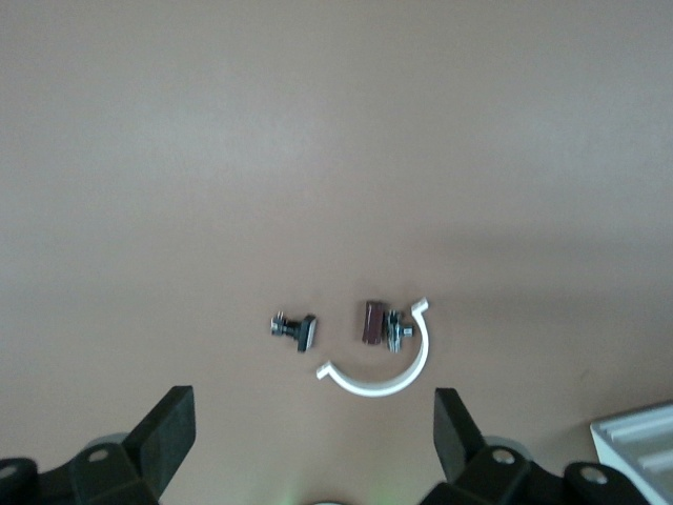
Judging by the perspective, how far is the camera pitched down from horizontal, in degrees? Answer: 80°
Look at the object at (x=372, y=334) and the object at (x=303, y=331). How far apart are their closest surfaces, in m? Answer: 0.07 metres
